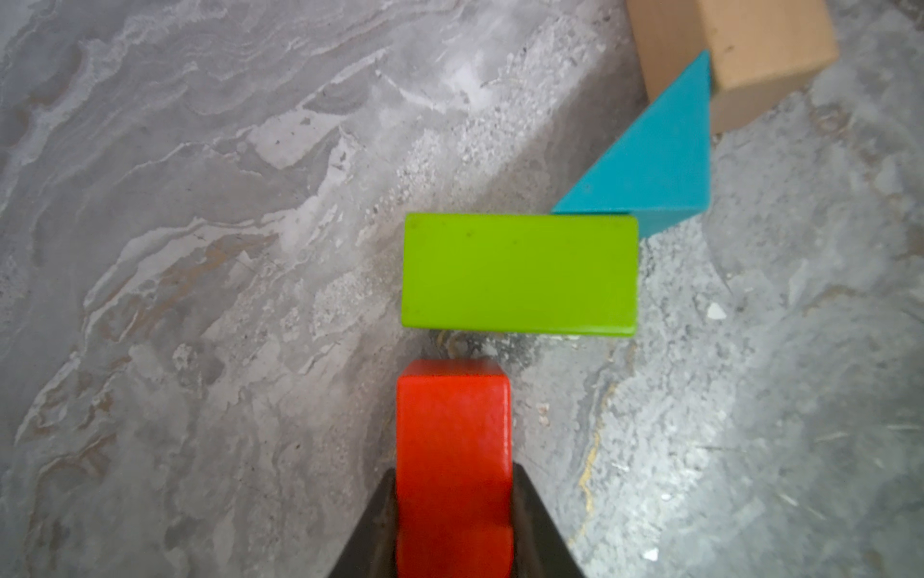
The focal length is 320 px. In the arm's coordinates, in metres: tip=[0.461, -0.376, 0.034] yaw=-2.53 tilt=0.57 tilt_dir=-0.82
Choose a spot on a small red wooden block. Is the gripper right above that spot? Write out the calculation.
Small red wooden block: at (453, 451)
Going straight down, the gripper lands at: (453, 478)
Error right in the picture ~ 0.001 m
Error up in the picture ~ 0.013 m
Picture right, in the arm's axes = (cos(yaw), sin(yaw)) = (cos(-2.53), sin(-2.53)) = (-0.819, -0.574)
Picture up, in the arm's axes = (-sin(yaw), cos(yaw)) = (0.574, -0.819)
Move = error right * picture right + error up * picture up = 0.001 * (-0.819, -0.574) + 0.013 * (0.574, -0.819) = (0.007, -0.011) m
New position = tip + move = (0.461, -0.376) + (0.007, -0.011) = (0.468, -0.387) m
Length of the move = sqrt(0.007**2 + (-0.011)**2) = 0.013 m
Lined up (within 0.02 m)? 0.013 < 0.02, so yes
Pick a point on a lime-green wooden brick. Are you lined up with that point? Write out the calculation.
Lime-green wooden brick: at (520, 273)
Going straight down, the gripper lands at: (453, 478)
Error right in the picture ~ 0.018 m
Error up in the picture ~ 0.054 m
Picture right, in the arm's axes = (cos(yaw), sin(yaw)) = (cos(-2.53), sin(-2.53)) = (-0.819, -0.574)
Picture up, in the arm's axes = (-sin(yaw), cos(yaw)) = (0.574, -0.819)
Move = error right * picture right + error up * picture up = 0.018 * (-0.819, -0.574) + 0.054 * (0.574, -0.819) = (0.016, -0.055) m
New position = tip + move = (0.461, -0.376) + (0.016, -0.055) = (0.477, -0.431) m
Length of the move = sqrt(0.016**2 + (-0.055)**2) = 0.057 m
Lined up (within 0.02 m)? 0.057 >= 0.02, so no
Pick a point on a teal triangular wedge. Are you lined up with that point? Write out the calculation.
Teal triangular wedge: at (650, 164)
Going straight down, the gripper lands at: (453, 478)
Error right in the picture ~ 0.051 m
Error up in the picture ~ 0.079 m
Picture right, in the arm's axes = (cos(yaw), sin(yaw)) = (cos(-2.53), sin(-2.53)) = (-0.819, -0.574)
Picture up, in the arm's axes = (-sin(yaw), cos(yaw)) = (0.574, -0.819)
Move = error right * picture right + error up * picture up = 0.051 * (-0.819, -0.574) + 0.079 * (0.574, -0.819) = (0.004, -0.094) m
New position = tip + move = (0.461, -0.376) + (0.004, -0.094) = (0.465, -0.470) m
Length of the move = sqrt(0.004**2 + (-0.094)**2) = 0.094 m
Lined up (within 0.02 m)? 0.094 >= 0.02, so no
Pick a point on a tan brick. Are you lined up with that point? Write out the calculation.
Tan brick: at (749, 44)
Going straight down, the gripper lands at: (453, 478)
Error right in the picture ~ 0.074 m
Error up in the picture ~ 0.106 m
Picture right, in the arm's axes = (cos(yaw), sin(yaw)) = (cos(-2.53), sin(-2.53)) = (-0.819, -0.574)
Picture up, in the arm's axes = (-sin(yaw), cos(yaw)) = (0.574, -0.819)
Move = error right * picture right + error up * picture up = 0.074 * (-0.819, -0.574) + 0.106 * (0.574, -0.819) = (0.000, -0.129) m
New position = tip + move = (0.461, -0.376) + (0.000, -0.129) = (0.461, -0.505) m
Length of the move = sqrt(0.000**2 + (-0.129)**2) = 0.129 m
Lined up (within 0.02 m)? 0.129 >= 0.02, so no
